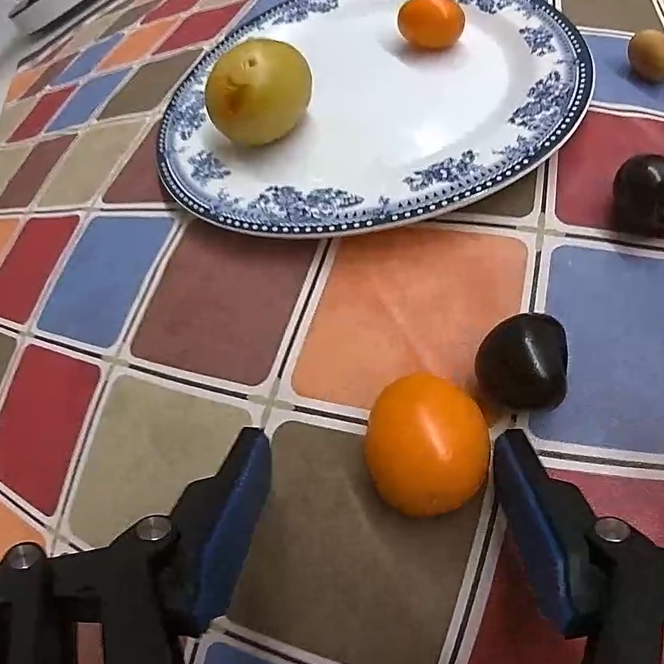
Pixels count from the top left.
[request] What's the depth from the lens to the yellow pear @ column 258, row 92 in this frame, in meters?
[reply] That's 0.169 meters.
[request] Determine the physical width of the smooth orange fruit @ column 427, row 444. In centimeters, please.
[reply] The smooth orange fruit @ column 427, row 444: about 3.2 centimeters.
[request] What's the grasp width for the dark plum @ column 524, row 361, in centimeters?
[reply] Probably around 2.5 centimeters.
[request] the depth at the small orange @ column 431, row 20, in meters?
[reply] 0.200 meters or so.
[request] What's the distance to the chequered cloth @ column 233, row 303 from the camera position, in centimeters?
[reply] I'd say 17.1 centimeters.
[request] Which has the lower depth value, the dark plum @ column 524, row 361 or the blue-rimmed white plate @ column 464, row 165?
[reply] It looks like the dark plum is nearer.
